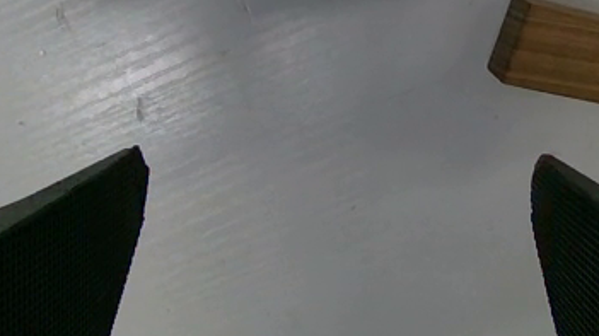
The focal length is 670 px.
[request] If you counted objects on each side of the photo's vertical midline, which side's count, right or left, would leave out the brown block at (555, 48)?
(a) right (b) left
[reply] b
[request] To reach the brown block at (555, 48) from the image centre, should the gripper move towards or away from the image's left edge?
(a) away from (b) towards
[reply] a
